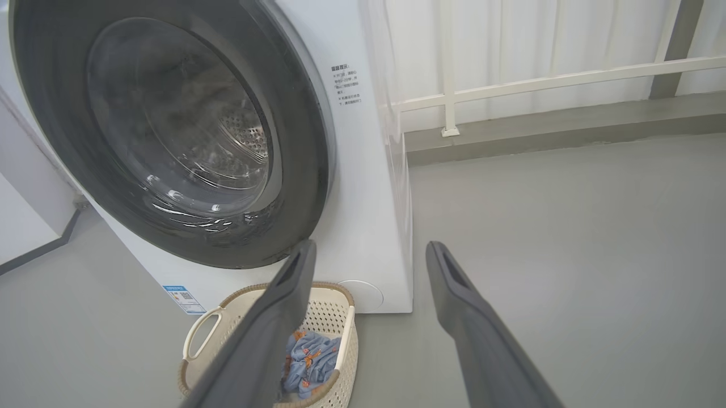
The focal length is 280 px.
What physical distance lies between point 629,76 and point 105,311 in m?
2.03

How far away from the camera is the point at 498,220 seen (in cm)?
82.1

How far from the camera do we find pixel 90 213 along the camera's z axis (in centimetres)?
162.1

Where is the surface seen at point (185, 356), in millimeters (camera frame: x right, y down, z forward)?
(-307, 225, 476)

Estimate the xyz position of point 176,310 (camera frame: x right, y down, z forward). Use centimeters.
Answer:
(-53.1, 23.9, 78.8)

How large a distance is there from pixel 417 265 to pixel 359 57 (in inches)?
21.09

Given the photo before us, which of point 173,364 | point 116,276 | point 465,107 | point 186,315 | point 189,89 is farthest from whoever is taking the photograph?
point 465,107

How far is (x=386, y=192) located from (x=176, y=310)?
735 mm

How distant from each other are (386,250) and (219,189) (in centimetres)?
34.1

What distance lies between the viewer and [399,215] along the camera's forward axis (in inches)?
19.23

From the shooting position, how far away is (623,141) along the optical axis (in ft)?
3.36

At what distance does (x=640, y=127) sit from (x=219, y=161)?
1.41 m

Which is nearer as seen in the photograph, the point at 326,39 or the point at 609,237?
the point at 326,39

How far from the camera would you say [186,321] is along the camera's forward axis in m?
0.74

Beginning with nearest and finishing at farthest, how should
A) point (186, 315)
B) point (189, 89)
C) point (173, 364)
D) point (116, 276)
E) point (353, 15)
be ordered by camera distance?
1. point (353, 15)
2. point (189, 89)
3. point (173, 364)
4. point (186, 315)
5. point (116, 276)

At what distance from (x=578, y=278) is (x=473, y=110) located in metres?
0.96

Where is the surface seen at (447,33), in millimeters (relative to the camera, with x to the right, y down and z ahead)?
(328, -747, 1055)

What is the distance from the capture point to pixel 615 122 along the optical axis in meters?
1.02

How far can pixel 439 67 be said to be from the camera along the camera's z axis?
115.7cm

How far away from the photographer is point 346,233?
1.584 feet

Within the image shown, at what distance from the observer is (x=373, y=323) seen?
24.50 inches

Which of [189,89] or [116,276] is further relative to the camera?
[116,276]

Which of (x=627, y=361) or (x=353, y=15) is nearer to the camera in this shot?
(x=353, y=15)
